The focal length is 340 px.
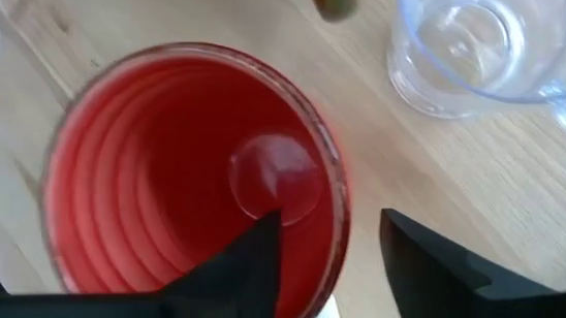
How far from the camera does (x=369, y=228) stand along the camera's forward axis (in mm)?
181

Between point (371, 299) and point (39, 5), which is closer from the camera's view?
point (371, 299)

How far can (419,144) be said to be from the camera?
17.4 cm

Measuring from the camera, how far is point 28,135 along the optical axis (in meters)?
0.416

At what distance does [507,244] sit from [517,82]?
8.5 cm

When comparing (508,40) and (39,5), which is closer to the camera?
(508,40)

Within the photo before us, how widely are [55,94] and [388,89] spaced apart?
0.397 m

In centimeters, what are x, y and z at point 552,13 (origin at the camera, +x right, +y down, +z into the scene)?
(13.7, -7.4, 16.1)

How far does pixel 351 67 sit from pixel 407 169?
0.207ft

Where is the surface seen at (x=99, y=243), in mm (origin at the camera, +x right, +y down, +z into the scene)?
(-59, 27, 111)

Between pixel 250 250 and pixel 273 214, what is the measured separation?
0.026 metres

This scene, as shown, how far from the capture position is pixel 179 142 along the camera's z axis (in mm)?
135

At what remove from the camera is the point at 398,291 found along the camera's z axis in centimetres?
8.8

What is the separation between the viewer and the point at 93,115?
104 mm

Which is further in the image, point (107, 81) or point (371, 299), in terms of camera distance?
point (371, 299)

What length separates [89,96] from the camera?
10.0cm

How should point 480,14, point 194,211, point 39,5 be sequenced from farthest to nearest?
point 39,5
point 480,14
point 194,211

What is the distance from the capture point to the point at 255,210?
0.168m

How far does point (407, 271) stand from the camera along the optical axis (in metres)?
0.081

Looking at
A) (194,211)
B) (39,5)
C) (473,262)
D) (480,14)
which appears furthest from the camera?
(39,5)

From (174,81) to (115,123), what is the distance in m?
0.024

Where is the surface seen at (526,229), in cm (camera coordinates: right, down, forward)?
(12.7, 3.7, 16.5)
